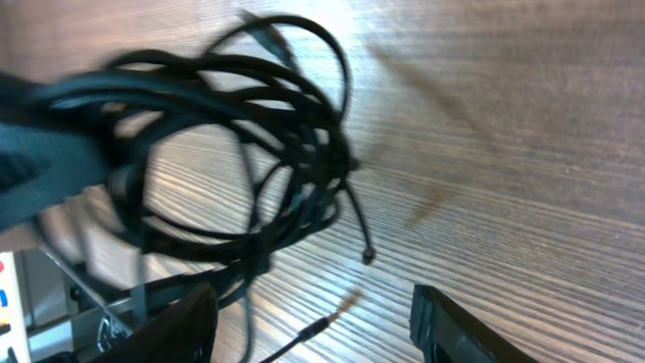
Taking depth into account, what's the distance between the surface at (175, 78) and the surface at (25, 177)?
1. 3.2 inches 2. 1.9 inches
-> 2
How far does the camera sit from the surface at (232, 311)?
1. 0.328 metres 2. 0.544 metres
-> 1
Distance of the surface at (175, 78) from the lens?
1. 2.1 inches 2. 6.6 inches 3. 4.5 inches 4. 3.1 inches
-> 4
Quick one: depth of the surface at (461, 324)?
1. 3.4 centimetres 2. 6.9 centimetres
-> 2
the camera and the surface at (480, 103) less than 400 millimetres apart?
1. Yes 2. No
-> 1
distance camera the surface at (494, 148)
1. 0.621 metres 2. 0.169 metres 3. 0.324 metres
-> 2
